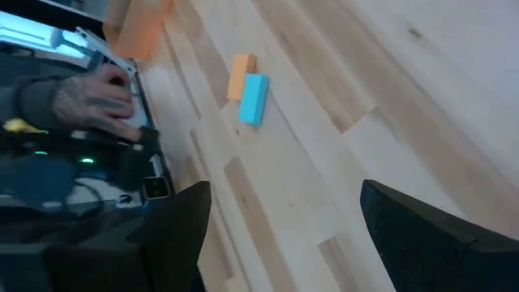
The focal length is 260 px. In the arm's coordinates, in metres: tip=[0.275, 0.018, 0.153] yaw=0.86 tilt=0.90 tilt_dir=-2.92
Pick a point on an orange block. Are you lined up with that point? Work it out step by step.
Orange block: pixel (244, 62)
Going straight down, the gripper lands at: (409, 187)
Offset right in the picture ≈ -0.177 m
Offset up in the picture ≈ 0.159 m
Picture right, in the arm's axes = (cos(yaw), sin(yaw)) = (cos(0.86), sin(0.86)) = (0.652, 0.758)
Picture up, in the arm's axes = (-sin(yaw), cos(yaw)) = (-0.758, 0.652)
Move = offset right * picture right + offset up * picture up = -0.177 * (0.652, 0.758) + 0.159 * (-0.758, 0.652) = (-0.236, -0.030) m
Goal = tip + move = (0.275, 0.018) + (-0.236, -0.030) = (0.039, -0.012) m
Length of the move = sqrt((-0.236)^2 + (-0.030)^2) = 0.238 m
Lined up (within 0.02 m)? 0.238 >= 0.02, so no
